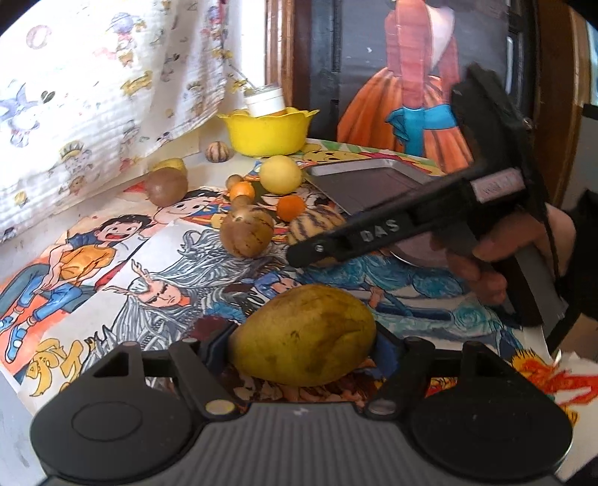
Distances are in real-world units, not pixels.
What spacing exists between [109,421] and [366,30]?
101.9 centimetres

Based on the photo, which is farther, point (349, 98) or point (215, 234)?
point (349, 98)

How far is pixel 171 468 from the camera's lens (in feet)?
0.121

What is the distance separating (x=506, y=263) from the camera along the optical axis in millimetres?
153

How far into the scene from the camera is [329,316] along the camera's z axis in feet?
0.368

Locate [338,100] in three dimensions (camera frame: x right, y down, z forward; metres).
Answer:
(0.125, -0.529, 0.813)

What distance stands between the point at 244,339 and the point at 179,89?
48.0cm

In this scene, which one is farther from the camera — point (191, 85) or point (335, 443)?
point (191, 85)

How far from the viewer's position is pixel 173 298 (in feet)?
0.651

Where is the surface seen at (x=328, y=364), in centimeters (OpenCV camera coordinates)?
(1.2, 4.4, 11.1)

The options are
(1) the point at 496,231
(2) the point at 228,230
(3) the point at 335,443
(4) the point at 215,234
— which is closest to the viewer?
(3) the point at 335,443

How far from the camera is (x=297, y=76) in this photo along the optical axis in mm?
779

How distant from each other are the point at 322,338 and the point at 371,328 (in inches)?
0.97

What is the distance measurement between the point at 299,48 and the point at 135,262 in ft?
2.867

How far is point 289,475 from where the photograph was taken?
0.039m

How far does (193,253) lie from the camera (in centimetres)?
24.6

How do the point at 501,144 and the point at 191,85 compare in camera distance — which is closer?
the point at 501,144

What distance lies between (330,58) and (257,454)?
98.7cm

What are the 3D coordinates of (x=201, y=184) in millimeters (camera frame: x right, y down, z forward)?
(-168, -125, 434)

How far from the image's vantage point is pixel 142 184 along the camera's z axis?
39.7 cm

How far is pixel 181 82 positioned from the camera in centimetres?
39.5

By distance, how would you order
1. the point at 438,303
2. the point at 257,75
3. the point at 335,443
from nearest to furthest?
the point at 335,443 < the point at 438,303 < the point at 257,75

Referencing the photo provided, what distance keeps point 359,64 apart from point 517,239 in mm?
861
